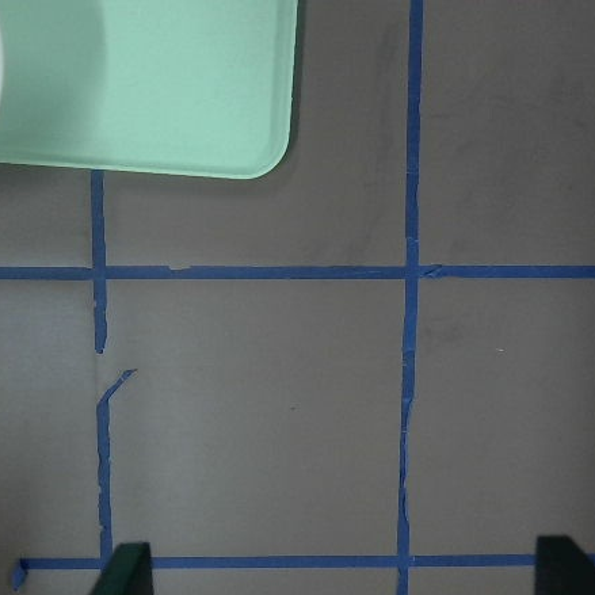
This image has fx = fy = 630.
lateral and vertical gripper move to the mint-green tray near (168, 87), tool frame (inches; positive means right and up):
-4.2, 7.9
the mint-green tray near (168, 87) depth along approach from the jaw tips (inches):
12.7
